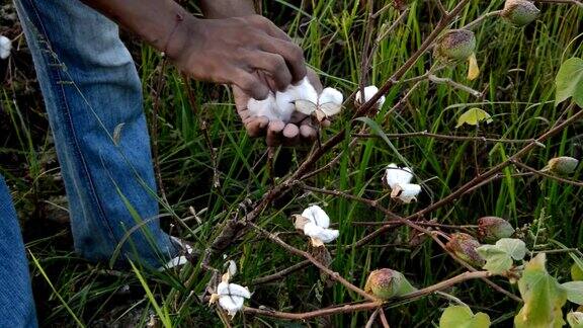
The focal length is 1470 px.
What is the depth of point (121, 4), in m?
1.69
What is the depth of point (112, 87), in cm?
223.7
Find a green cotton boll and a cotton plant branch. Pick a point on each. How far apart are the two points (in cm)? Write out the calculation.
Green cotton boll: pixel (388, 283), depth ≈ 155.2 cm
Cotton plant branch: pixel (370, 304), depth ≈ 160.0 cm
Gap in the image plane ≈ 3.0 cm
Depth gap = 160.0 − 155.2 = 4.8 cm
Distance = √(gap in the image plane² + depth gap²) = √(3.0² + 4.8²) = 5.7 cm
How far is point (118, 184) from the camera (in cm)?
231.2
